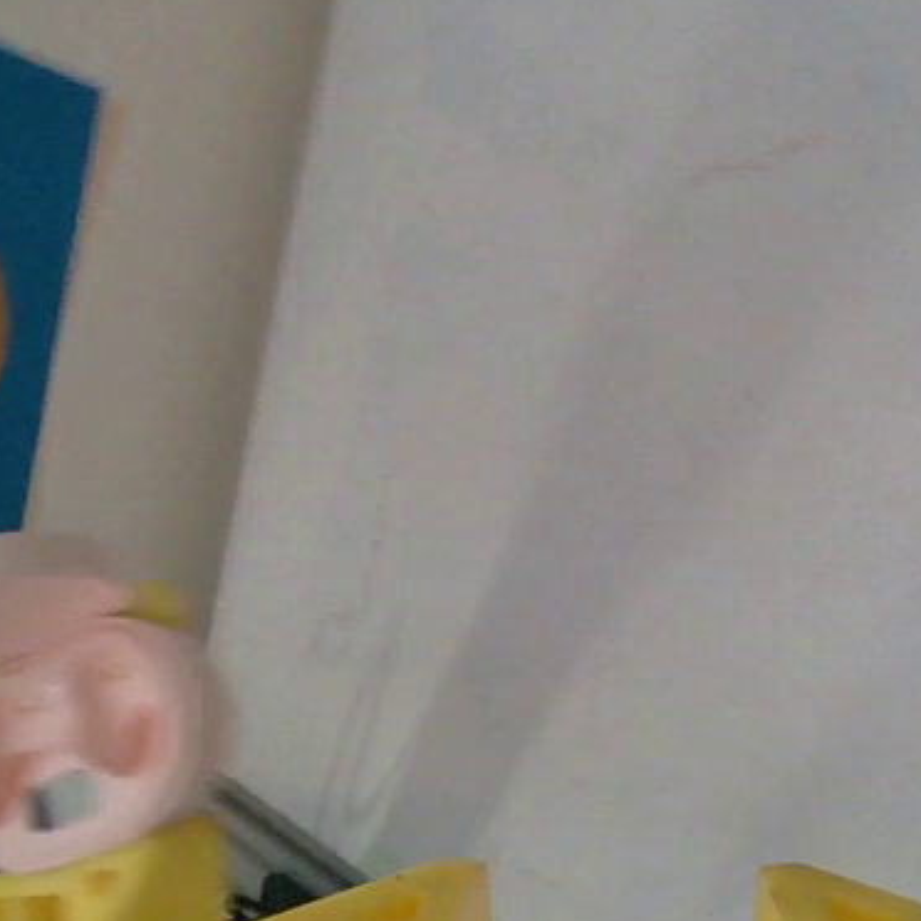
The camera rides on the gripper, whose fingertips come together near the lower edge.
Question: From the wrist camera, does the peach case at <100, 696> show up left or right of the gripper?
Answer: left

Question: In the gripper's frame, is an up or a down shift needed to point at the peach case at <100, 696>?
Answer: down

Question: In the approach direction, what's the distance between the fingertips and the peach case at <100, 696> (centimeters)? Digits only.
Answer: 7.5

